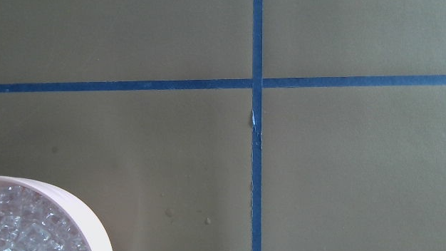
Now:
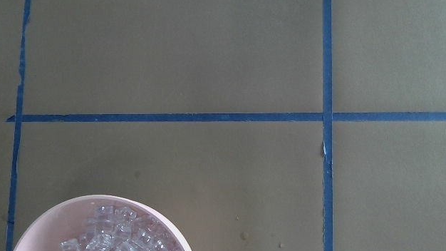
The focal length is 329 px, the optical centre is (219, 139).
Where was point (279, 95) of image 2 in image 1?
[205, 60]
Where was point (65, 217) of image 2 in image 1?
out of view
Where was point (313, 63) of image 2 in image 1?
[242, 22]
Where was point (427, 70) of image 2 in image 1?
[364, 29]
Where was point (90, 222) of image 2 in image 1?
out of view
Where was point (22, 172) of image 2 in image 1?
out of view
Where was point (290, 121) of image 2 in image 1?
[217, 89]
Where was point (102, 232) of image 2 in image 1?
[11, 213]
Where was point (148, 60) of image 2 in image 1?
[61, 22]
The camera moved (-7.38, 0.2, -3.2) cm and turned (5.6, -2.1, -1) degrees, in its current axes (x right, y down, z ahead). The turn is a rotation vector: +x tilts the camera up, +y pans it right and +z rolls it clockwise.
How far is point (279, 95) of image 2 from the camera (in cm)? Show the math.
Same point in image 1: (205, 60)
Lens distortion: small
With the camera's turn undone = (205, 60) rotated by (-5.6, 2.1, 1) degrees = (218, 93)
Disparity in x = 218 - 279 = -61 px
Pixels from centre = 218 - 219 = -1 px
Depth = (focal length * move right - pixels from centre * move ahead) / disparity = (329 * (-7.38) - (-1) * (-3.2)) / (-61) = (-2428.02 - 3.2) / (-61) = -2431.22 / (-61) = 39.9 cm
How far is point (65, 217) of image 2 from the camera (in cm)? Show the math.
Same point in image 1: out of view, so can't triangulate
Depth by eye: about 35.4 cm
